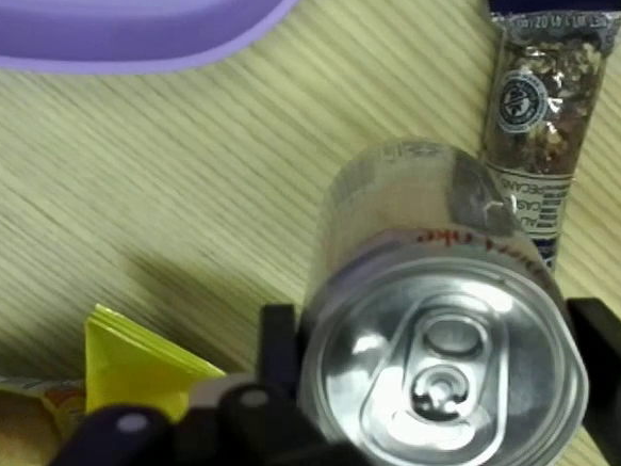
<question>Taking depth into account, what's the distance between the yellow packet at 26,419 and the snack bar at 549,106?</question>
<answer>8.3 inches</answer>
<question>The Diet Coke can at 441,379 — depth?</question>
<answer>5.8 inches</answer>
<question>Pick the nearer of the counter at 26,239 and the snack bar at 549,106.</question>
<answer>The snack bar</answer>
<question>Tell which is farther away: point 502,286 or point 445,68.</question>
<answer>Point 445,68</answer>
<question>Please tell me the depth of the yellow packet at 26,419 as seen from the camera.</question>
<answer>10.7 inches</answer>
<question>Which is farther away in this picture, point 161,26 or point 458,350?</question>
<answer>Point 161,26</answer>
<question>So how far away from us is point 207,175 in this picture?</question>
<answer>11.5 inches</answer>
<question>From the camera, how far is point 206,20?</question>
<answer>10.5 inches</answer>
